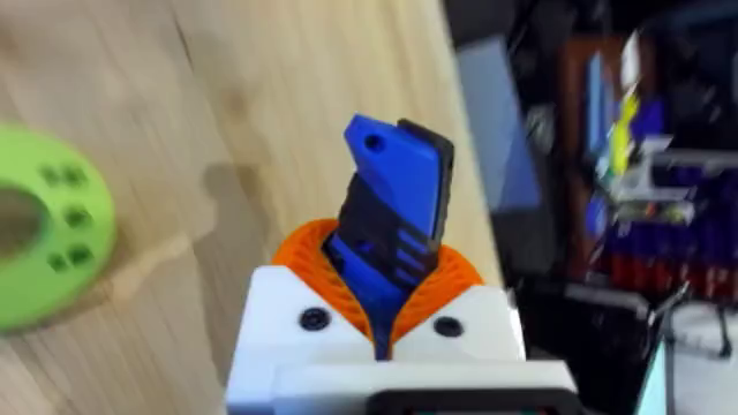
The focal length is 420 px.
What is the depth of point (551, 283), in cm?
237.5
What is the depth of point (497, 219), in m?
2.603
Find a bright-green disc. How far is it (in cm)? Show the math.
Location: (50, 271)
Edges: (57, 141), (57, 309)
Span in pixels = 309 - 141 = 168 px
Actual span ≈ 7.6 cm
Distance from the camera = focal length × actual span / span in pixels = 420 × 7.6 / 168 = 19.0 cm
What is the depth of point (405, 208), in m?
0.164
